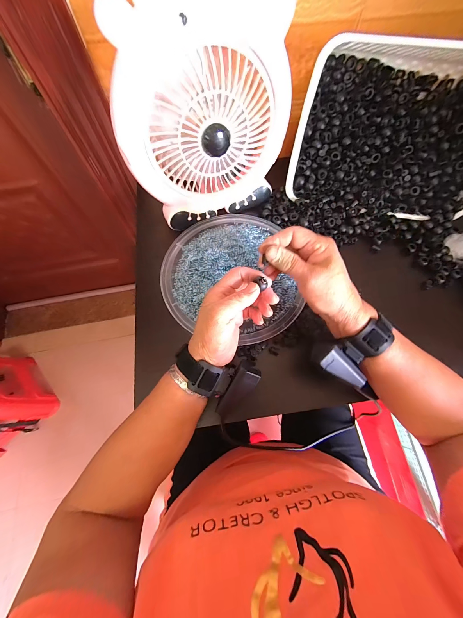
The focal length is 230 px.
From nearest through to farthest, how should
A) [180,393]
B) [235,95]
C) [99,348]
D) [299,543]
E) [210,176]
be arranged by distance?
[299,543]
[180,393]
[235,95]
[210,176]
[99,348]

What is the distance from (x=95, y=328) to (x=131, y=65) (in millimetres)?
1200

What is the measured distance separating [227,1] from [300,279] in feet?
0.950

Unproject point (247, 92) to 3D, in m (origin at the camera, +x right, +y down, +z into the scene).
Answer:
(0.021, -0.277, 0.300)

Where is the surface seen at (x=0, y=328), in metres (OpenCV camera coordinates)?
(-1.105, 0.094, 1.123)

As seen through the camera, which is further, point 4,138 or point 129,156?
point 4,138

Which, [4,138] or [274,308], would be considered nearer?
[274,308]

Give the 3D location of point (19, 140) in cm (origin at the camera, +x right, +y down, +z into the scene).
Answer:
(-50.1, -39.8, 55.3)

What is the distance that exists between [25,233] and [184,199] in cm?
73.2

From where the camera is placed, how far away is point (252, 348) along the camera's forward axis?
34.6 cm

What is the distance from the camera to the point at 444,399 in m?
0.260

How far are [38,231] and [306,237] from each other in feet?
3.048

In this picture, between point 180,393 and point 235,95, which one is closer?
point 180,393

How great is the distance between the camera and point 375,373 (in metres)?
0.287

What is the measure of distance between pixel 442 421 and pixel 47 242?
114.3cm

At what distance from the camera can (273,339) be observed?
1.185 ft

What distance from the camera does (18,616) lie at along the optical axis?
0.535 ft

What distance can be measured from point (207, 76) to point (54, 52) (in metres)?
0.224

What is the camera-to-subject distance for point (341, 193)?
1.372ft

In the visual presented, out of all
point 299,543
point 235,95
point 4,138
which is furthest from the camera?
point 4,138

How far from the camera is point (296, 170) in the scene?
41.5 cm

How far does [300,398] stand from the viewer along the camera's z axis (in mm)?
485

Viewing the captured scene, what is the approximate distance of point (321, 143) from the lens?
1.308 ft
